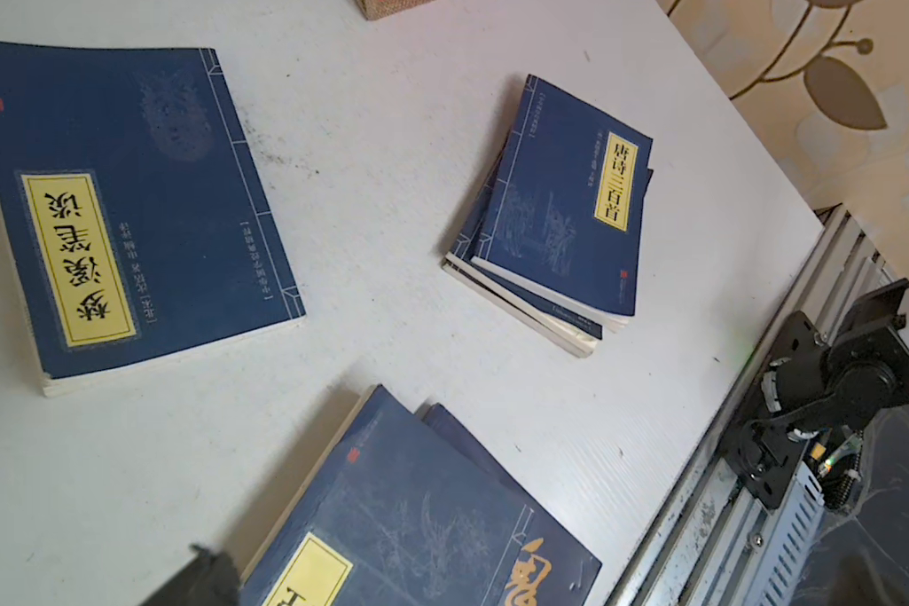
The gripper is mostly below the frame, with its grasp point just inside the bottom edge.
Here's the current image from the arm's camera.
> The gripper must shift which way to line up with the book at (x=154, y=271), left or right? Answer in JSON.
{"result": "left"}
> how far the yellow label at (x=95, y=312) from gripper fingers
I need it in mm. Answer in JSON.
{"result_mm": 306}
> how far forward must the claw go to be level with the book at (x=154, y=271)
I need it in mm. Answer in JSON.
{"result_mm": 224}
